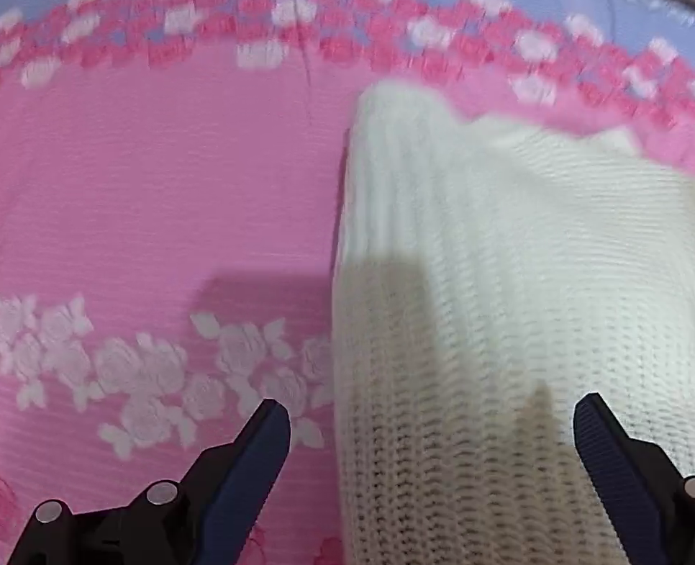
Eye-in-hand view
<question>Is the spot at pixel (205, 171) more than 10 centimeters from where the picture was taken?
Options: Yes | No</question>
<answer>Yes</answer>
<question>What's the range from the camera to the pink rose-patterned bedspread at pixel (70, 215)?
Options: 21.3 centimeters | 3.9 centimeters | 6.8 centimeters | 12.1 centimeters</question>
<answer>21.3 centimeters</answer>
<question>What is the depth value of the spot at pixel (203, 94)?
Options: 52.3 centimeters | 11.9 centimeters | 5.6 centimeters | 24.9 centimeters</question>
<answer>24.9 centimeters</answer>
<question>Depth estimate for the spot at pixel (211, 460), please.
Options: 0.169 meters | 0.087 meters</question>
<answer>0.087 meters</answer>
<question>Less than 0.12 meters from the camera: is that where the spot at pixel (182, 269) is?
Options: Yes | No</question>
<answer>No</answer>
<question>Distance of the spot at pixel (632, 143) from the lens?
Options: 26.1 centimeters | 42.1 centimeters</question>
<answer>26.1 centimeters</answer>
